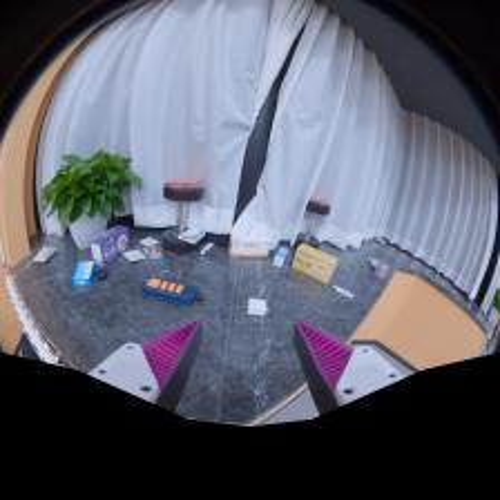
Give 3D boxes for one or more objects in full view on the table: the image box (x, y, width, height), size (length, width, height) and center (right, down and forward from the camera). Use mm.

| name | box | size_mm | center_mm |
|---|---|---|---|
| blue orange power strip | [141, 277, 55, 29] | [164, 54, 35] | [-232, 123, 520] |

